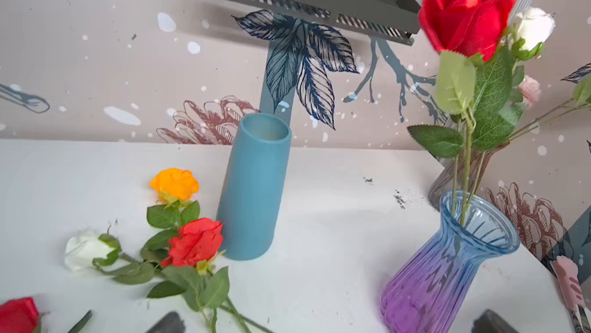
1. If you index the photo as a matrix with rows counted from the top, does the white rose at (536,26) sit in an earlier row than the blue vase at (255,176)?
Yes.
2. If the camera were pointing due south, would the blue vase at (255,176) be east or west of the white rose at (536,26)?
East.
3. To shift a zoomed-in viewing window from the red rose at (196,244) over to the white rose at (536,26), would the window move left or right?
Right.
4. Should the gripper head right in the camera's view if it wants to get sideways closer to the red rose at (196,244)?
No.
